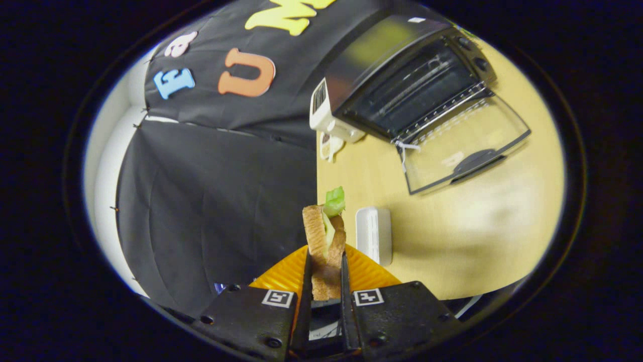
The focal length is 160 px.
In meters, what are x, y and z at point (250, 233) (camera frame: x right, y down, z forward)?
(-0.394, 0.299, 0.745)

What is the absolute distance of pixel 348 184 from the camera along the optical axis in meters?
0.481

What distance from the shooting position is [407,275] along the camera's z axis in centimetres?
24.1

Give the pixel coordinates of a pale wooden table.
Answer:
(477, 226)

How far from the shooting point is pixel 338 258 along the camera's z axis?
4.43 inches

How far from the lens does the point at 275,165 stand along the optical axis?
859mm

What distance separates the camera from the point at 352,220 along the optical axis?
1.411 feet

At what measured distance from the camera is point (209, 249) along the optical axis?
614 mm

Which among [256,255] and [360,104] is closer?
[360,104]

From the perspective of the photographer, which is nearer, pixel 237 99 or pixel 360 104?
pixel 360 104

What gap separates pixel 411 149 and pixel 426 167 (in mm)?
61

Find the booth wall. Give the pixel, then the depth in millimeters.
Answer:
(216, 191), 688 millimeters

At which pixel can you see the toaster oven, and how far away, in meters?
(402, 80), 0.175 meters

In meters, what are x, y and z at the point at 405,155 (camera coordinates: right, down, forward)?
(0.173, -0.072, 0.320)

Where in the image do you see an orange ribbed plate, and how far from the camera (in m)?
[368,271], 0.090 m

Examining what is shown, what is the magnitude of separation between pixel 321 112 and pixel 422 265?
0.438 m

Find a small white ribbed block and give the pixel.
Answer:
(373, 235)

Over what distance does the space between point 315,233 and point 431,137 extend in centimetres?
30.6

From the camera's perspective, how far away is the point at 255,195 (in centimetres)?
78.9

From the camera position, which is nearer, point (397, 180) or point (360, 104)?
point (360, 104)

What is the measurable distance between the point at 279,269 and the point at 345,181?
41.7cm

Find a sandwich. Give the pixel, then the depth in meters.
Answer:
(325,247), 0.119 meters

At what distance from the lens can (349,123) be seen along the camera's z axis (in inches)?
10.80
